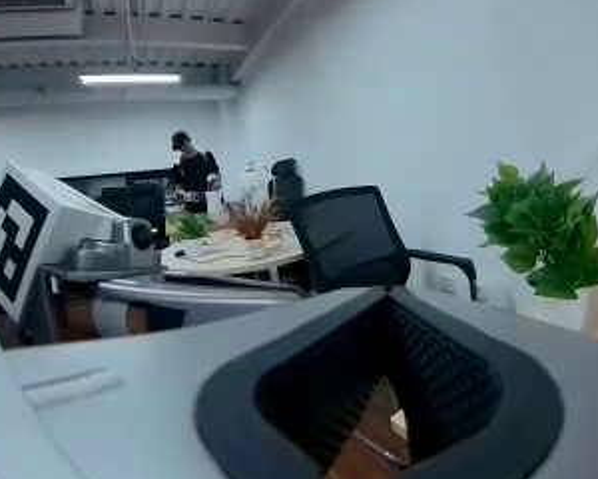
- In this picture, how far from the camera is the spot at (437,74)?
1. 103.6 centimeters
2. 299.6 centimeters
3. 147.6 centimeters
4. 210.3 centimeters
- 1.
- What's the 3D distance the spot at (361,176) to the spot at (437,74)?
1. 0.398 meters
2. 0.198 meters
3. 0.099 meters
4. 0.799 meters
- 4.
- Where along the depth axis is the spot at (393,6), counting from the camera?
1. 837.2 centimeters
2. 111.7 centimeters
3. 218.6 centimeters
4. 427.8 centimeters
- 2.
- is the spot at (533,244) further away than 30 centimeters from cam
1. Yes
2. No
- 1.
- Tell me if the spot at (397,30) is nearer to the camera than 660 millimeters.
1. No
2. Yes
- 1.
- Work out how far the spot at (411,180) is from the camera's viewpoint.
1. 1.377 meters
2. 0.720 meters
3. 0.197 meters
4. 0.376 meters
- 1.
